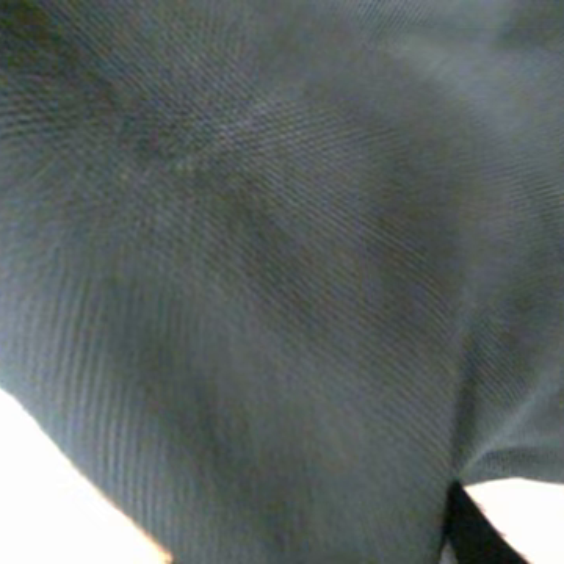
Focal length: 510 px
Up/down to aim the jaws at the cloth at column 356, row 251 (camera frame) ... up
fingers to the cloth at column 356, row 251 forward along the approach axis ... 1.9 centimetres
